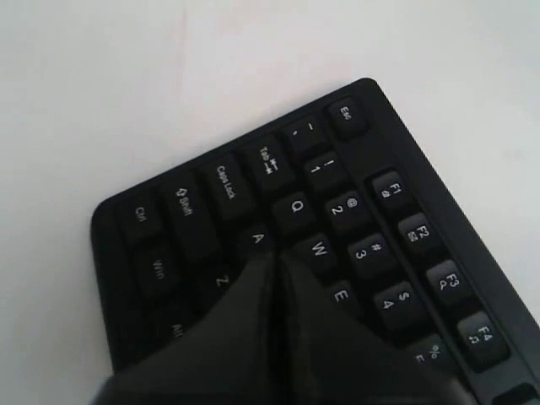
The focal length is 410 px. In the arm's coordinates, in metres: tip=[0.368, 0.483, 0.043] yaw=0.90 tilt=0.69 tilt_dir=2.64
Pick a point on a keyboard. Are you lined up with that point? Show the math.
Keyboard: at (332, 185)
Spot straight below the gripper: (287, 308)
Error right in the picture ~ 0.019 m
Error up in the picture ~ 0.047 m
Picture right, in the arm's axes = (cos(yaw), sin(yaw)) = (cos(0.90), sin(0.90)) = (0.622, 0.783)
Picture up, in the arm's axes = (-sin(yaw), cos(yaw)) = (-0.783, 0.622)
Move = error right * picture right + error up * picture up = 0.019 * (0.622, 0.783) + 0.047 * (-0.783, 0.622) = (-0.025, 0.044) m
New position = tip + move = (0.368, 0.483) + (-0.025, 0.044) = (0.343, 0.527) m
Length of the move = sqrt((-0.025)**2 + 0.044**2) = 0.051 m
Lined up (within 0.02 m)? 0.051 >= 0.02, so no
